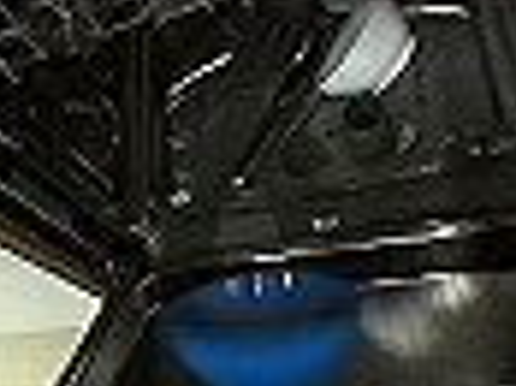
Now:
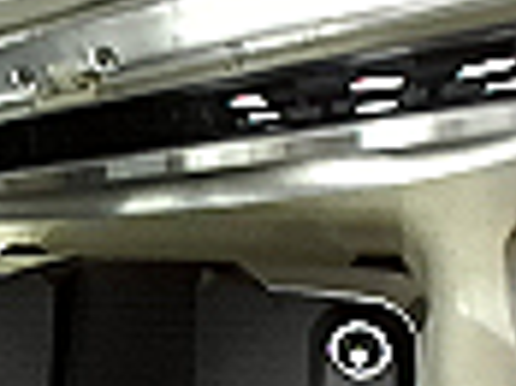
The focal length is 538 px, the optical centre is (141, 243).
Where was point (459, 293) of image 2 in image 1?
out of view
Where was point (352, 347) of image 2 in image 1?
out of view
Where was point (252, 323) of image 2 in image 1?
out of view
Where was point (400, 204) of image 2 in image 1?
out of view
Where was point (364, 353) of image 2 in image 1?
out of view
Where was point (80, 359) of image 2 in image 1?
out of view
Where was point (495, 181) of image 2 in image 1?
out of view
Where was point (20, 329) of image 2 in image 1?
out of view
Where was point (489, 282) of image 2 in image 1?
out of view
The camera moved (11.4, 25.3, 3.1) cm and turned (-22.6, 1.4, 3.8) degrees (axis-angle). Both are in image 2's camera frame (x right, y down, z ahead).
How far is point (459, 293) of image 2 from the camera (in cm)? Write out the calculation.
Same point in image 1: out of view, so can't triangulate
Estimated depth ≈ 74.4 cm
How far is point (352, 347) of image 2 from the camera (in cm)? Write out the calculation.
Same point in image 1: out of view, so can't triangulate
Estimated depth ≈ 55.1 cm
